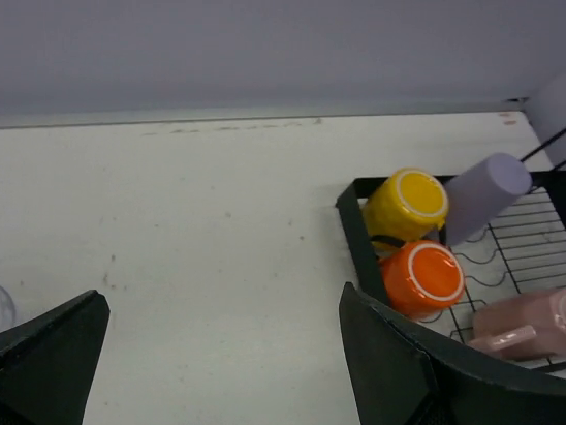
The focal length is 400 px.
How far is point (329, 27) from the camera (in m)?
0.542
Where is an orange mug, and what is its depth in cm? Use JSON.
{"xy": [422, 274], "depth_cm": 45.7}
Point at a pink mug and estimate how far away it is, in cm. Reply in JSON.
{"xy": [523, 326], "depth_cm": 46.4}
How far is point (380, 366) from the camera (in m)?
0.111
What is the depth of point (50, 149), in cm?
54.1
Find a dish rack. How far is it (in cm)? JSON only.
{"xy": [521, 247], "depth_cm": 63.5}
